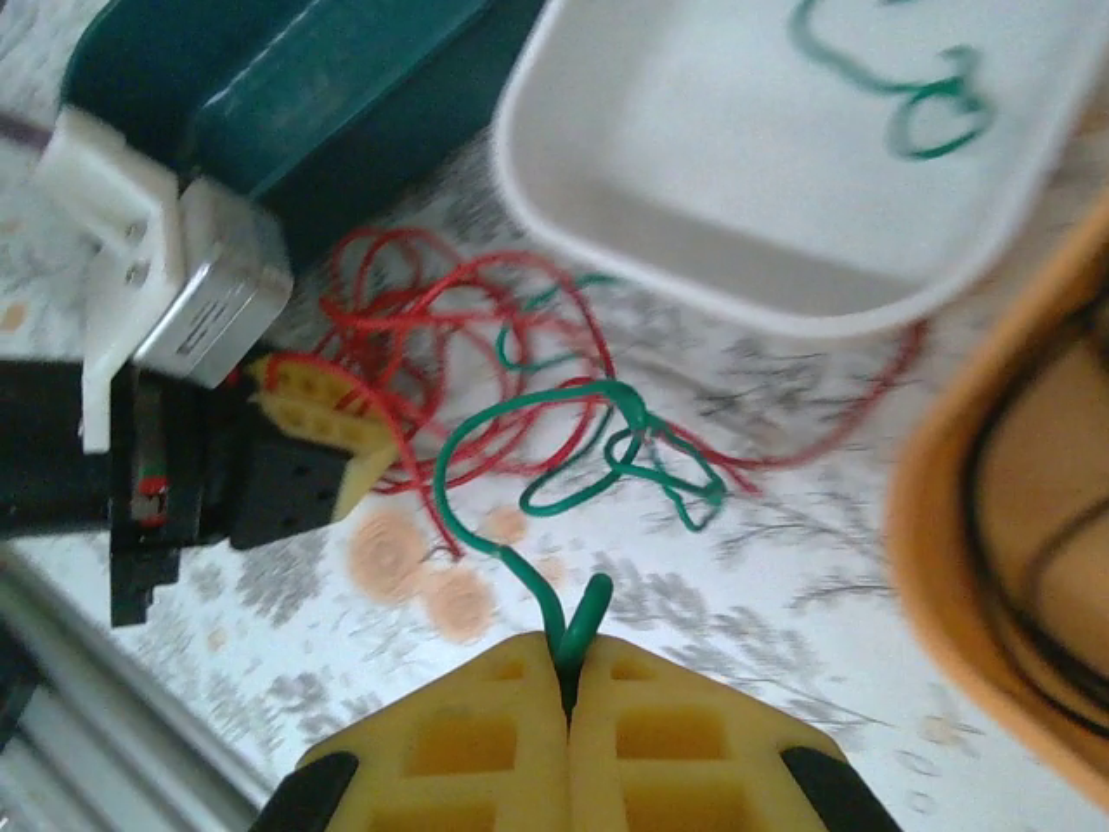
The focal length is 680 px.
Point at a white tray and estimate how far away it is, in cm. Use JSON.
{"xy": [680, 151], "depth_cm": 27.5}
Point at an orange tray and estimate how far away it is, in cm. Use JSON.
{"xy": [1080, 754], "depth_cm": 14.6}
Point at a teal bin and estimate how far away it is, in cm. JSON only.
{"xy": [314, 104], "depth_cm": 35.4}
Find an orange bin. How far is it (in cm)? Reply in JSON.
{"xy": [1057, 467], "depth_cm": 20.9}
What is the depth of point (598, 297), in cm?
27.9
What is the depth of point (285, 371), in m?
0.245
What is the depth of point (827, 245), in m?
0.247
